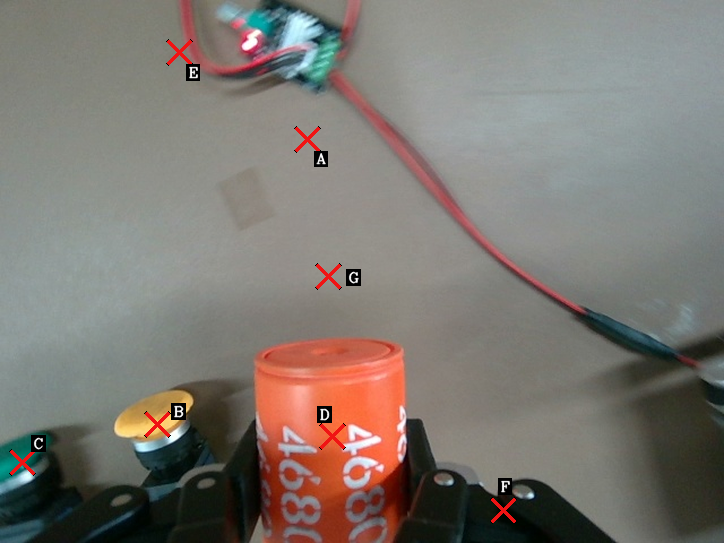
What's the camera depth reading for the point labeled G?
248 mm.
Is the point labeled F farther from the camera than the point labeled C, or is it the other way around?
The point labeled C.
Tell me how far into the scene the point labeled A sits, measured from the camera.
240 mm.
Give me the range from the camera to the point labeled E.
235 mm.
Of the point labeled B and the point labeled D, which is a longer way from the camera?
The point labeled B.
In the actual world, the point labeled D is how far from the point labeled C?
226 mm.
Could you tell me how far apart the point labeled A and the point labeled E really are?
83 mm.
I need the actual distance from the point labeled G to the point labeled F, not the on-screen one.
164 mm.
